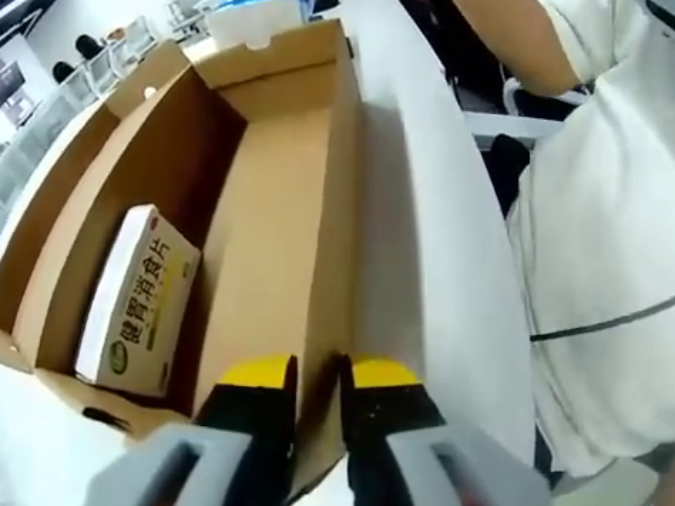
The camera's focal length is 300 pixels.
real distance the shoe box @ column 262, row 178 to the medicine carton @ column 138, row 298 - 144 mm
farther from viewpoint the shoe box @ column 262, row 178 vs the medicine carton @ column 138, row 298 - the shoe box
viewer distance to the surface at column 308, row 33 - 211 mm
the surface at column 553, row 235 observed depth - 176 mm
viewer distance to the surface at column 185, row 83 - 227 mm
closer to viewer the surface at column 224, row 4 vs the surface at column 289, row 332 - the surface at column 289, row 332
